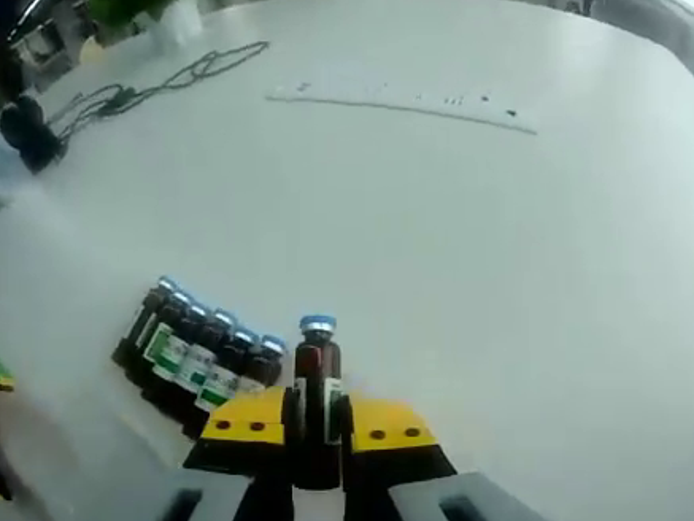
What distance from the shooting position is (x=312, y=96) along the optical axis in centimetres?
33.2

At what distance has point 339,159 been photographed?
0.263 meters

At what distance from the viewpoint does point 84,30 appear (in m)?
3.003

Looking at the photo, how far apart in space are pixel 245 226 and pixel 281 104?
173mm

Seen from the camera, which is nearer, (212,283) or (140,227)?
(212,283)

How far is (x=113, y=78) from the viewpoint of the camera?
23.54 inches

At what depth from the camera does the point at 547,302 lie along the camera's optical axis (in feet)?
0.562

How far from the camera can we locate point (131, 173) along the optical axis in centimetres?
30.8

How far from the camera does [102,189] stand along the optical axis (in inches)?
11.98

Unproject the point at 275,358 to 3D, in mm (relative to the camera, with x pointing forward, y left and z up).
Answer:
(167, 36, -51)

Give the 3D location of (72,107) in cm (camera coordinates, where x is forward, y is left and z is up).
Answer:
(56.0, 68.2, 36.4)

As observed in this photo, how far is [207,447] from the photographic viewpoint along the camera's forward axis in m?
0.072

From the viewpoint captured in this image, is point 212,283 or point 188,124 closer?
point 212,283

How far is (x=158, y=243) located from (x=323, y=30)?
451 millimetres

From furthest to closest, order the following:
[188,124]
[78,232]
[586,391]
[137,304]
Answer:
[188,124]
[78,232]
[137,304]
[586,391]

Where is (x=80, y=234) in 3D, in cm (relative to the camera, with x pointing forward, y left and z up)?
(26.7, 27.5, 2.0)

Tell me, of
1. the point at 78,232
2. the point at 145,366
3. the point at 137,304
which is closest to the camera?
the point at 145,366

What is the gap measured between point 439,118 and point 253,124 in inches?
7.32

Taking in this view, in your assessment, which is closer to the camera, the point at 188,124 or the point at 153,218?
the point at 153,218

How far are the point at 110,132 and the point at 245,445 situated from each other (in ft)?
1.696

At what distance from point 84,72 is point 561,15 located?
4.938 feet

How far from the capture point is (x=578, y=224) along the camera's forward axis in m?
0.196
